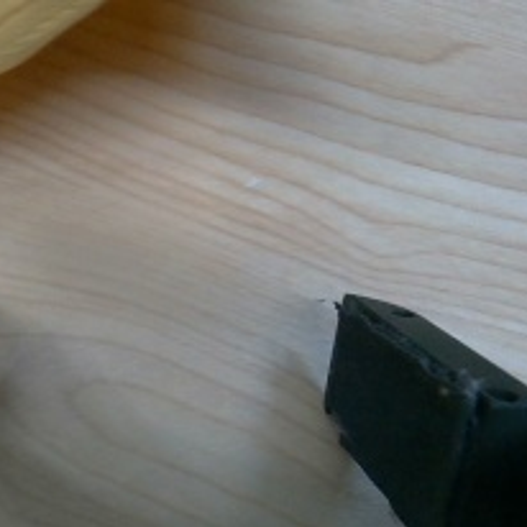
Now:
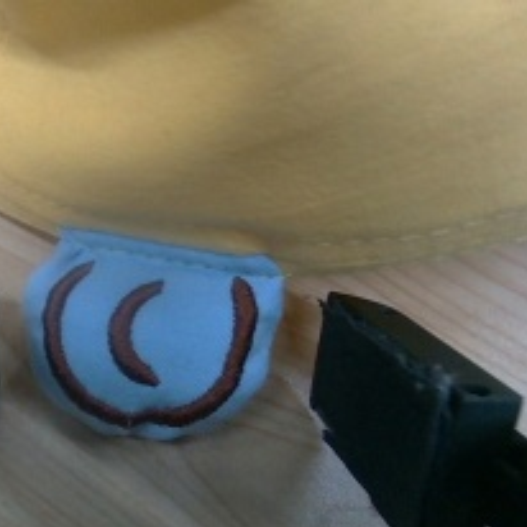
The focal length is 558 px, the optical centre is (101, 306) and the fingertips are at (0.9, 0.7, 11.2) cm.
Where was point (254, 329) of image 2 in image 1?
out of view
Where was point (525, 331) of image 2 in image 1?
[181, 170]
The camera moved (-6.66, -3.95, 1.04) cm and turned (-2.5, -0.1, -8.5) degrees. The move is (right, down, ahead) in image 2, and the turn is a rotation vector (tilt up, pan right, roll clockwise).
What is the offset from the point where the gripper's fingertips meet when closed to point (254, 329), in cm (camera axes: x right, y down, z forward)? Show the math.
In image 1: out of view, so can't triangulate
Depth ≈ 8.9 cm
Right of the camera = (x − centre x) × depth ÷ focal length = (254 − 101) × 8.9 ÷ 558 = 2.4 cm
Down from the camera = (y − centre y) × depth ÷ focal length = (329 − 306) × 8.9 ÷ 558 = 0.4 cm
From the fingertips = (right, down, depth) − fingertips = (2.4, 0.4, 8.9) − (0.9, 0.7, 11.2) = (1.5, -0.3, -2.3) cm
Would closing now pinch that exact spot? yes
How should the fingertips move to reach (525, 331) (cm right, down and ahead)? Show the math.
In image 1: (181, 170)
Lens distortion: small
With the camera's turn undone = (181, 170) rotated by (2.5, 0.1, 8.5) degrees = (204, 158)
Shift in x = 204 − 525 = -321 px
Pixels from centre = 204 − 101 = 103 px
Depth = (focal length × move right − pixels from centre × move ahead) ÷ shift = (558 × (-6.66) − 103 × 1.04) ÷ (-321) = (-3716.28 − 107.12) ÷ (-321) = -3823.4 ÷ (-321) = 11.9 cm
Right of the camera ≈ 9.2 cm
Down from the camera ≈ 0.5 cm
From the fingertips = (right, down, depth) − fingertips = (9.2, 0.5, 11.9) − (0.9, 0.7, 11.2) = (8.3, -0.2, 0.7) cm
Would closing now pinch that exact spot? no
